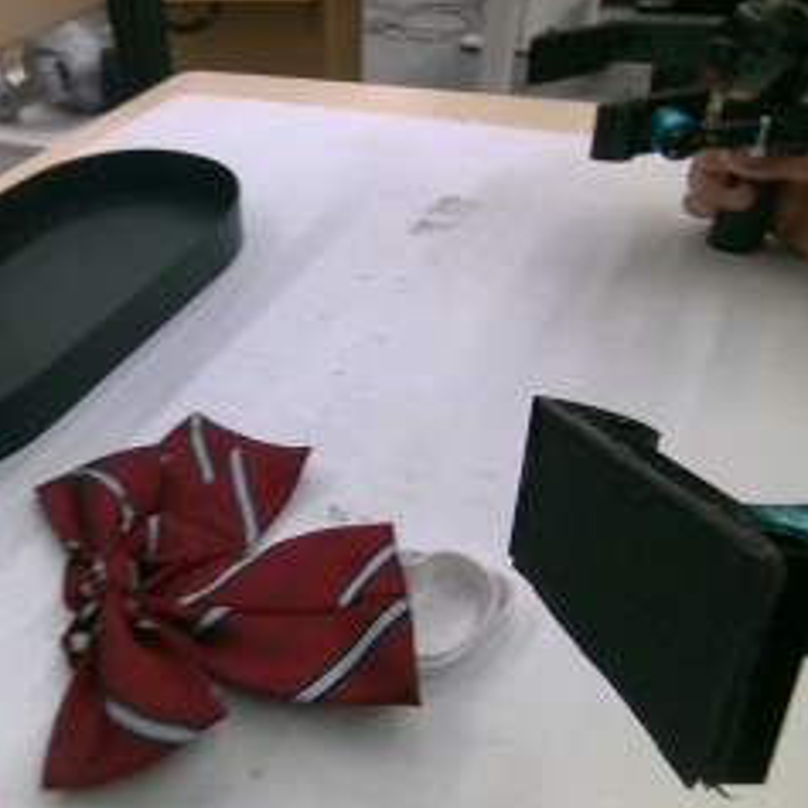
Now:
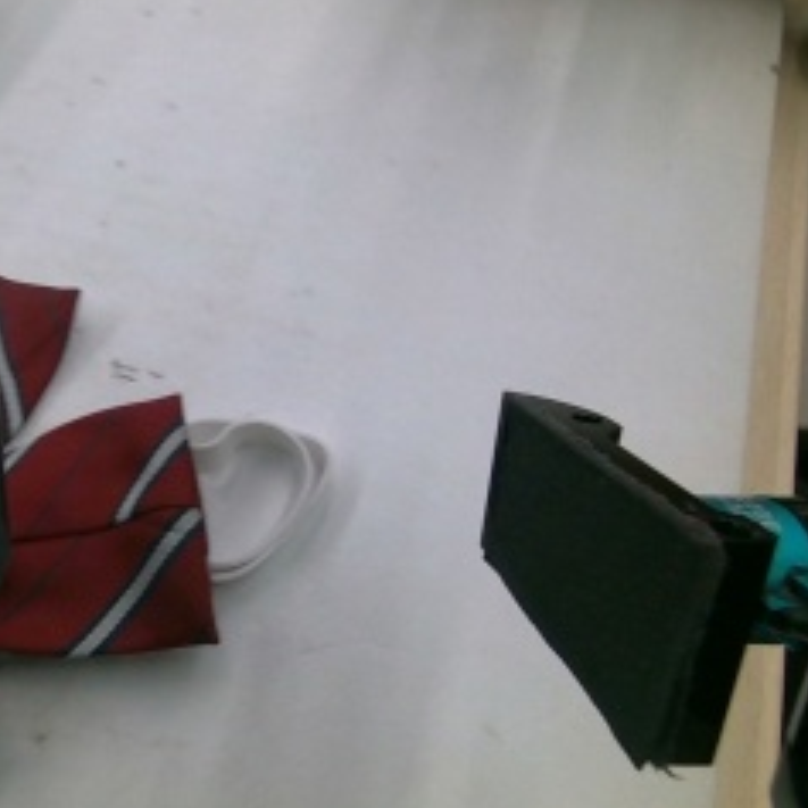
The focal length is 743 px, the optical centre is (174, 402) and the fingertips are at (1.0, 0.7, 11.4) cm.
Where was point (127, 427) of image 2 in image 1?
[349, 541]
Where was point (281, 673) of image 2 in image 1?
[470, 757]
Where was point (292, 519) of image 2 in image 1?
[479, 632]
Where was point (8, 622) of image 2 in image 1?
[243, 667]
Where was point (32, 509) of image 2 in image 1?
[268, 592]
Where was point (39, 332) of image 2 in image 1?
[274, 475]
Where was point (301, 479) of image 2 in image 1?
[487, 606]
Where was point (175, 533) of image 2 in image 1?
[388, 614]
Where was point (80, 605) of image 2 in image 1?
[305, 662]
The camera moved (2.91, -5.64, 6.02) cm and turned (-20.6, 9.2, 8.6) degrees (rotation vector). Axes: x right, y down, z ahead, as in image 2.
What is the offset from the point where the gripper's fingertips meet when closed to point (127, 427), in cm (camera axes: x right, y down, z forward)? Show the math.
Match in image 1: (349, 541)
Lens distortion: small
Without the rotation = (349, 541) rotated by (20.6, -9.2, -8.6) degrees = (224, 253)
Shift in y = 253 − 427 = -174 px
Pixels from centre = 253 − 402 = -149 px
Depth = (focal length × move down − pixels from centre × move ahead) ÷ shift = (743 × (-5.64) − (-149) × 6.02) ÷ (-174) = (-4190.52 − (-896.98)) ÷ (-174) = -3293.54 ÷ (-174) = 18.9 cm
Right of the camera = (x − centre x) × depth ÷ focal length = (127 − 174) × 18.9 ÷ 743 = -1.2 cm
Down from the camera = (y − centre y) × depth ÷ focal length = (427 − 402) × 18.9 ÷ 743 = 0.6 cm
From the fingertips = (right, down, depth) − fingertips = (-1.2, 0.6, 18.9) − (1.0, 0.7, 11.4) = (-2.2, -0.1, 7.5) cm
Between the fingers? no
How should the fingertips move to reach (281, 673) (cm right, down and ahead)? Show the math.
Match in image 1: (470, 757)
Lens distortion: small
Without the rotation = (470, 757) rotated by (20.6, -9.2, -8.6) degrees = (344, 425)
Shift in y = 425 − 673 = -248 px
Pixels from centre = 425 − 402 = 23 px
Depth = (focal length × move down − pixels from centre × move ahead) ÷ shift = (743 × (-5.64) − 23 × 6.02) ÷ (-248) = (-4190.52 − 138.46) ÷ (-248) = -4328.98 ÷ (-248) = 17.5 cm
Right of the camera = (x − centre x) × depth ÷ focal length = (281 − 174) × 17.5 ÷ 743 = 2.5 cm
Down from the camera = (y − centre y) × depth ÷ focal length = (673 − 402) × 17.5 ÷ 743 = 6.4 cm
From the fingertips = (right, down, depth) − fingertips = (2.5, 6.4, 17.5) − (1.0, 0.7, 11.4) = (1.5, 5.7, 6.1) cm
Between the fingers? no
